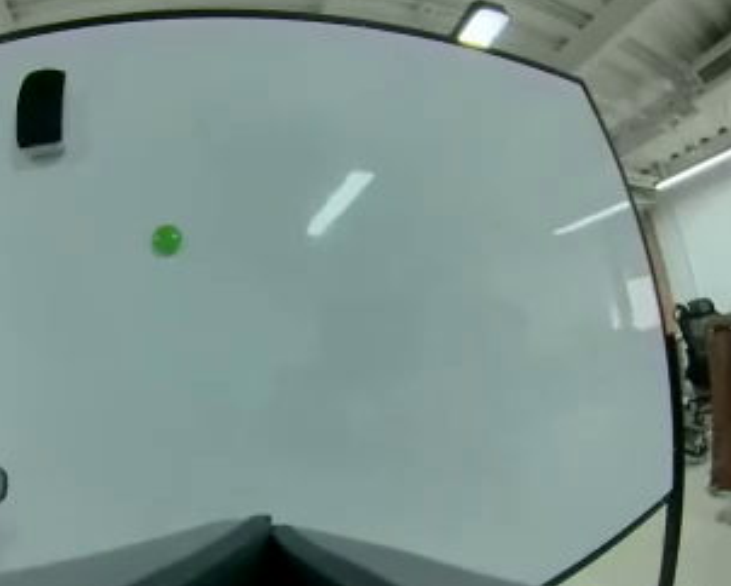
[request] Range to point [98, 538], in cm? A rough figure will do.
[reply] 24 cm
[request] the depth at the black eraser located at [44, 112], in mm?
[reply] 287 mm
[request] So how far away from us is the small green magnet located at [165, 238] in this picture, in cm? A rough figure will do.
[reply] 34 cm
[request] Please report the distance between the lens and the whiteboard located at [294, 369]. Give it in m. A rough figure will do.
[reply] 0.36 m
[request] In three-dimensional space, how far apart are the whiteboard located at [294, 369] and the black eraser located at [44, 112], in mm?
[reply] 403 mm
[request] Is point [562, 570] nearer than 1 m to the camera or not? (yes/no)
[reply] yes
